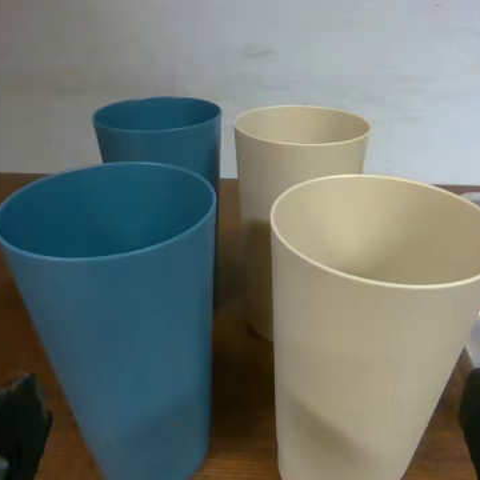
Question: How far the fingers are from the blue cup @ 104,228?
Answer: Approximately 162mm.

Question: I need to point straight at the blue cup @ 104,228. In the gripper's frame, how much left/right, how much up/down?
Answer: Left: 81mm, then down: 23mm.

